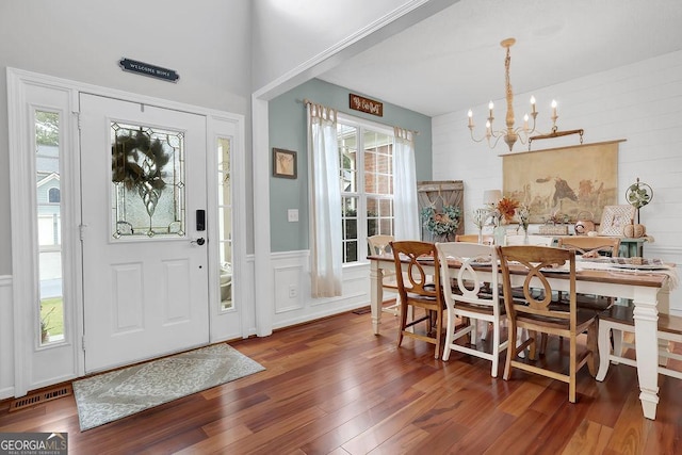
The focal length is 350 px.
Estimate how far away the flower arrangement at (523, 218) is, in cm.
295.4
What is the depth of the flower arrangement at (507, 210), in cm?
299.2
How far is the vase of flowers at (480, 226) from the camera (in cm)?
314.6
